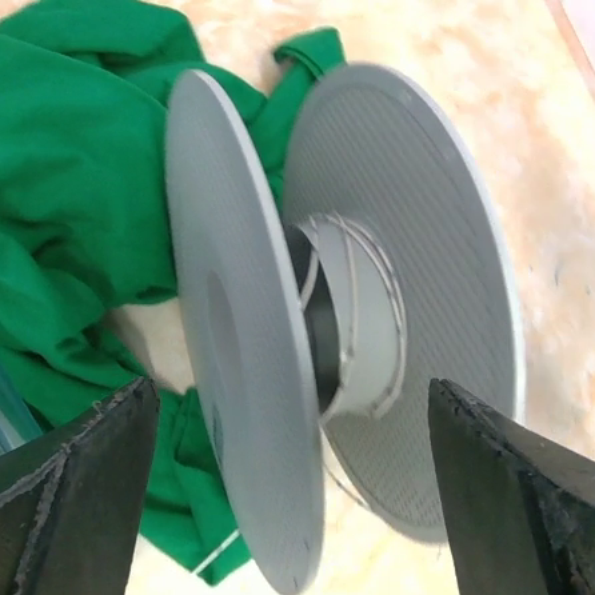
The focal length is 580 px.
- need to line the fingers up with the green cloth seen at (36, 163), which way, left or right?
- left
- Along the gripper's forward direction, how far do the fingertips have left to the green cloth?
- about 140 mm
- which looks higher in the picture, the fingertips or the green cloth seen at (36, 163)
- the green cloth seen at (36, 163)
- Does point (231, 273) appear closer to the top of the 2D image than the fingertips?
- yes
